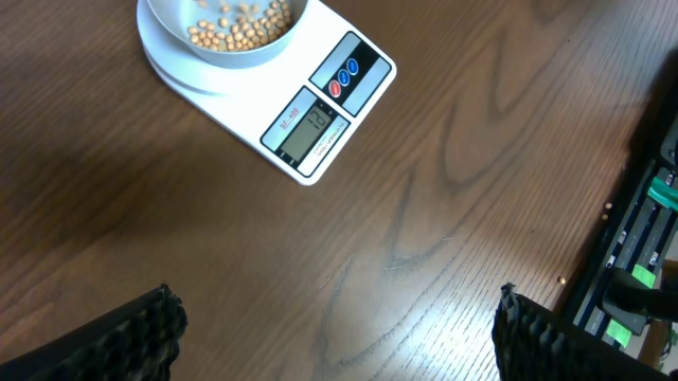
Follow the gripper's pointing line: does it get within 30 millimeters of the scale near 292,104?
Answer:
no
Could you tell me how far to the left or right the display near 311,126 is from the fingers (mm)? A rough figure will do.
Answer:
27 millimeters to the left
how far ahead of the gripper tips is the scale near 292,104 along its axis
(in mm) A rough figure will do.
Answer:
approximately 241 millimeters
